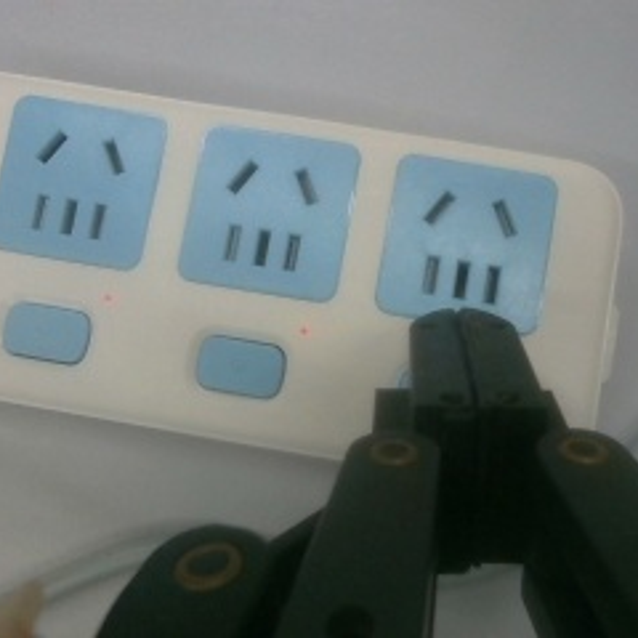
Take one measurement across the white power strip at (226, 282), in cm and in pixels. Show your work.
Real size ~ 6.9 cm
Opposite edges: (203, 435), (252, 112)
Apparent size = sqrt((252 - 203)**2 + (435 - 112)**2) = 327 px
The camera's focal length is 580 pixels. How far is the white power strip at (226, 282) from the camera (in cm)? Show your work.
Depth = focal length * real size / apparent size = 580 * 6.9 / 327 = 12.2 cm
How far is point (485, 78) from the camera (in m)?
0.15
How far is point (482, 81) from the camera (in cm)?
15.3
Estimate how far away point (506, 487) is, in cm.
7.9
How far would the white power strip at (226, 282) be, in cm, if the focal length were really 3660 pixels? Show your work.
Depth = focal length * real size / apparent size = 3660 * 6.9 / 327 = 77.2 cm
